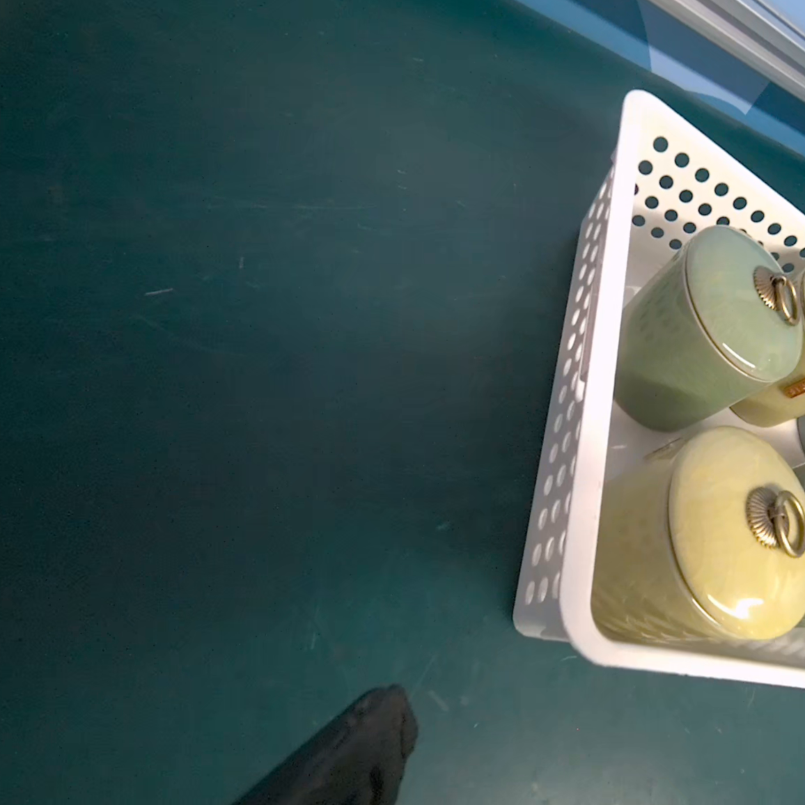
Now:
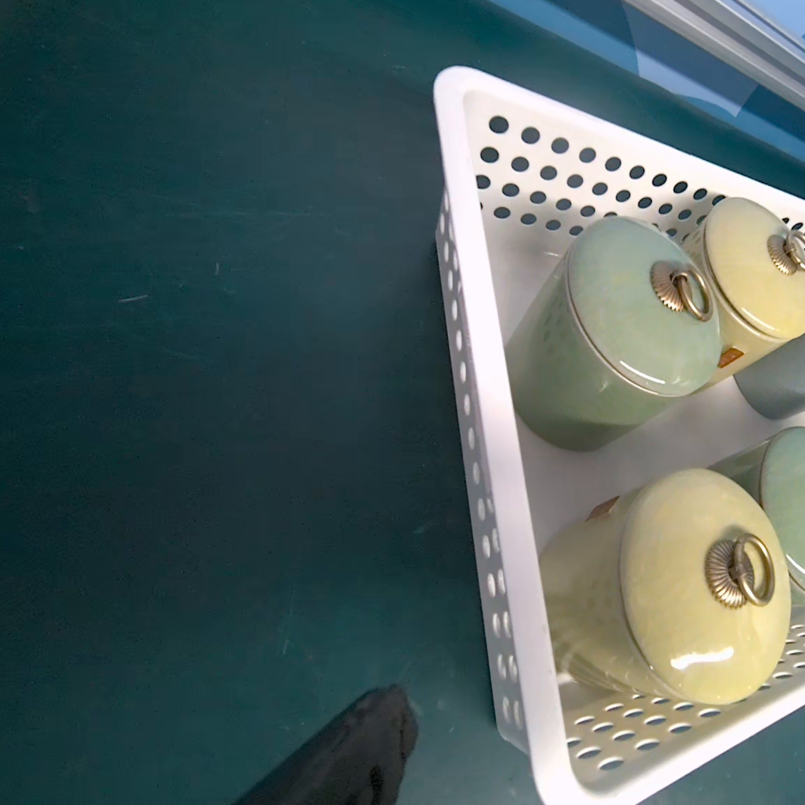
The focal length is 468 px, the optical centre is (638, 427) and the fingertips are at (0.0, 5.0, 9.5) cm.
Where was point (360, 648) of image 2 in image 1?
[386, 644]
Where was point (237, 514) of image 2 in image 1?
[264, 508]
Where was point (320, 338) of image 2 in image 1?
[347, 333]
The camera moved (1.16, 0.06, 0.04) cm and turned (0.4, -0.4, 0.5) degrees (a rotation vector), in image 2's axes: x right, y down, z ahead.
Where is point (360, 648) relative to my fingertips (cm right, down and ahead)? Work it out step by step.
In image 1: (386, 644)
Lens distortion: small
With the camera's turn undone = (386, 644) rotated by (-0.4, 0.4, -0.5) degrees = (391, 649)
Disparity in x = 391 - 360 = 31 px
Pixels from centre = 391 - 638 = -247 px
Depth = (focal length × move right - pixels from centre × move ahead) / disparity = (468 × 1.16 - (-247) × 0.04) / 31 = (542.88 - (-9.88)) / 31 = 552.76 / 31 = 17.8 cm
Right of the camera ≈ -10.6 cm
Down from the camera ≈ 7.8 cm
From the fingertips = (right, down, depth) - fingertips = (-10.6, 7.8, 17.8) - (0.0, 5.0, 9.5) = (-10.6, 2.8, 8.3) cm
If I closed now, would that point be between the fingertips? no
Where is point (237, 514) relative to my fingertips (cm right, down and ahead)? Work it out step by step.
In image 1: (264, 508)
Lens distortion: small
With the camera's turn undone = (264, 508) rotated by (-0.4, 0.4, -0.5) degrees = (270, 514)
Disparity in x = 270 - 237 = 33 px
Pixels from centre = 270 - 638 = -368 px
Depth = (focal length × move right - pixels from centre × move ahead) / disparity = (468 × 1.16 - (-368) × 0.04) / 33 = (542.88 - (-14.72)) / 33 = 557.6 / 33 = 16.9 cm
Right of the camera ≈ -14.5 cm
Down from the camera ≈ 2.8 cm
From the fingertips = (right, down, depth) - fingertips = (-14.5, 2.8, 16.9) - (0.0, 5.0, 9.5) = (-14.5, -2.2, 7.4) cm
If I closed now, would that point be between the fingertips? no
